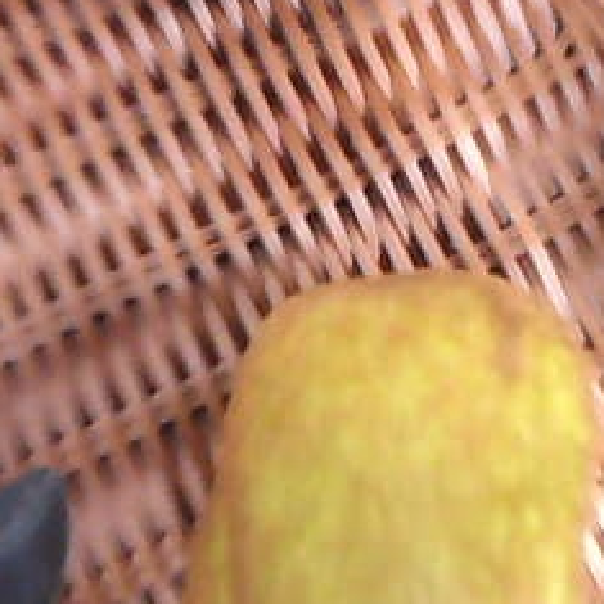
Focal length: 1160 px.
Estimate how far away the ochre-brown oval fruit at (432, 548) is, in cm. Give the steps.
Actual size ≈ 5.0 cm
Edge pixels: (198, 528), (585, 561)
Size in the image = √((585 − 198)² + (561 − 528)²) = 388 px
Depth = focal length × actual size ÷ size in the image = 1160 × 5.0 ÷ 388 = 14.9 cm
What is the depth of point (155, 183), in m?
0.196
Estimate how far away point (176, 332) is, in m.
0.193
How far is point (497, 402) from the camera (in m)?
0.144
